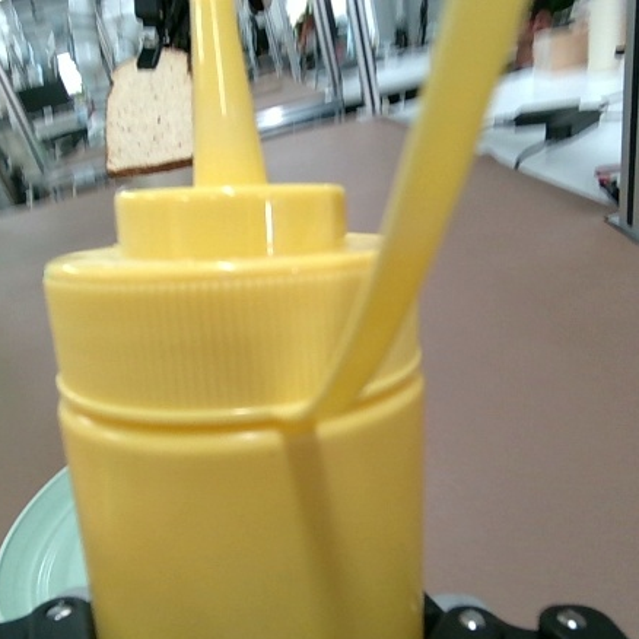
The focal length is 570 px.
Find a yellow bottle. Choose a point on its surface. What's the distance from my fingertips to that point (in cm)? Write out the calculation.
Where the fingertips would meet: at (278, 558), depth ≈ 16.4 cm
Yellow bottle: at (251, 536), depth ≈ 7.8 cm
Forward = object depth - fingertip depth = 7.8 - 16.4 = -8.6 cm
Right of the fingertips ≈ 0.2 cm
Down from the fingertips ≈ -3.4 cm
Total distance = √(forward² + right² + down²) = √((-8.6)² + 0.2² + (-3.4)²) = 9.2 cm
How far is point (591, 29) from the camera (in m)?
1.37
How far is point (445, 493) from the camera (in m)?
0.33
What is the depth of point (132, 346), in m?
0.07
